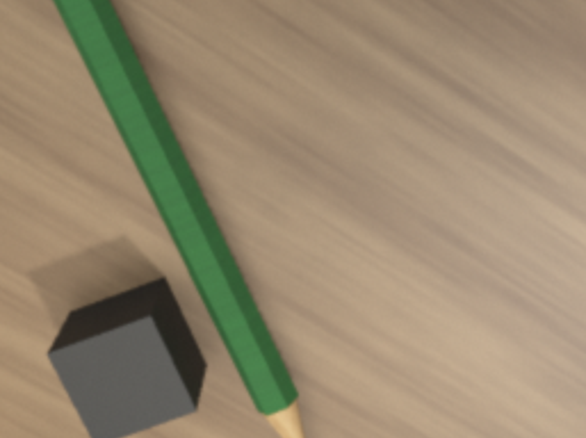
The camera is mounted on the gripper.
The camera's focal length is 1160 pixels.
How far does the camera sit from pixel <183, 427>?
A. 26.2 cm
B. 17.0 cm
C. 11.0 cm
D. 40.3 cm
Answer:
A
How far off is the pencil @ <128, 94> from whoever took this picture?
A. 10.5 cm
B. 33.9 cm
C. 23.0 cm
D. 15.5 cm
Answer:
C
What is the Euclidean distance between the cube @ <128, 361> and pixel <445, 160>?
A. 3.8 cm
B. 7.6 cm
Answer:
B
